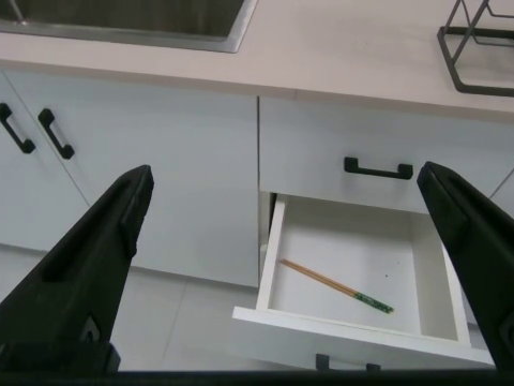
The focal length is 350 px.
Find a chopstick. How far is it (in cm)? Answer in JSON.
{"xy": [308, 272], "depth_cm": 71.5}
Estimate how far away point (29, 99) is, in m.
0.550
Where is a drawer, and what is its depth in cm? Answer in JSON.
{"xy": [313, 133], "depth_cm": 50.8}
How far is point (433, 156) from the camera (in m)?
0.506
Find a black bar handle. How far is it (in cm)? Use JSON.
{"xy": [3, 113], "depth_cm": 57.2}
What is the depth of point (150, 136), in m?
0.567
